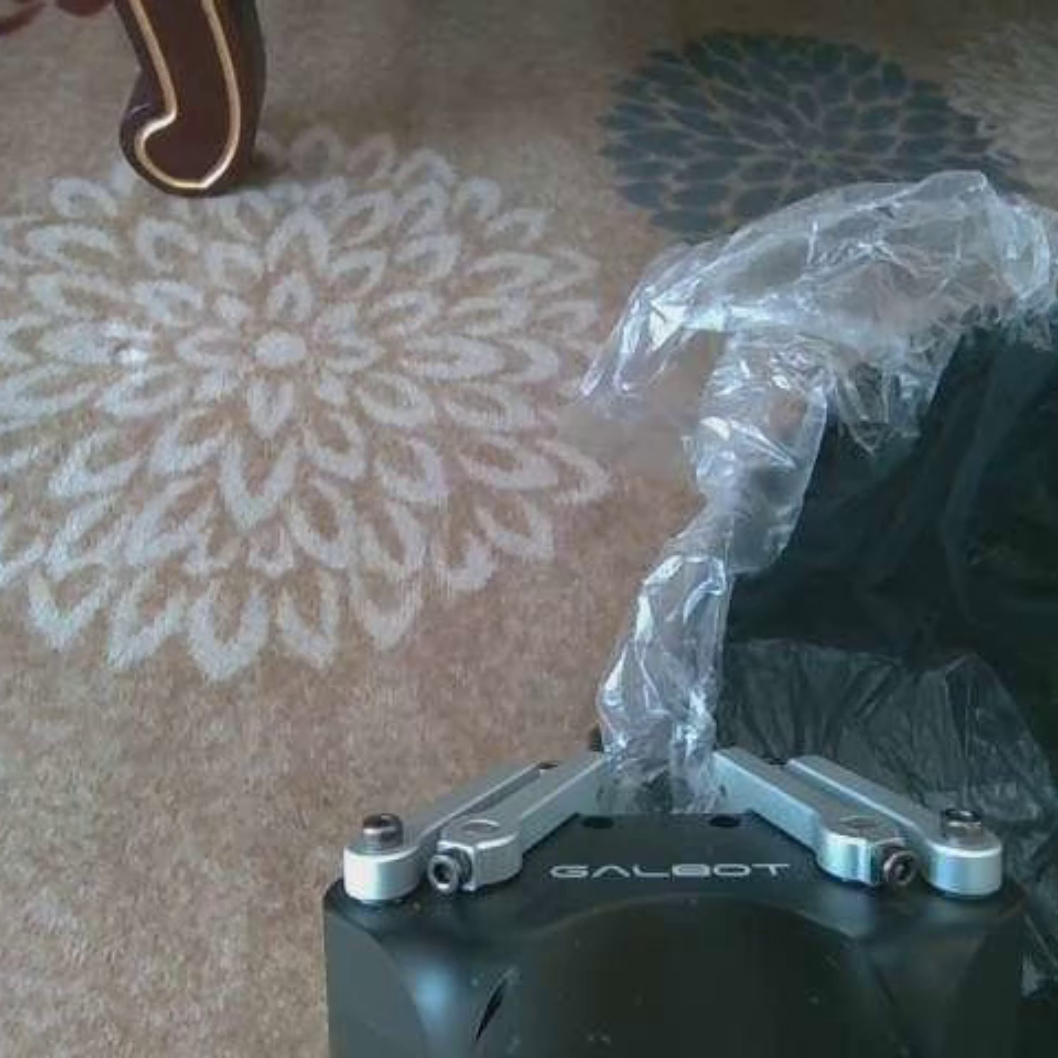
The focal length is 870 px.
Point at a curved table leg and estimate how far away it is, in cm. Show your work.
Position in the image: (192, 109)
Edge pixels: (131, 96), (261, 96)
Span in pixels = 261 - 131 = 130 px
Actual span ≈ 8.7 cm
Depth = focal length · actual span / span in pixels = 870 · 8.7 / 130 = 58.2 cm
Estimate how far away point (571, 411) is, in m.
0.564
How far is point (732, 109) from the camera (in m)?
0.749
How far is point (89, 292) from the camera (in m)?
0.553
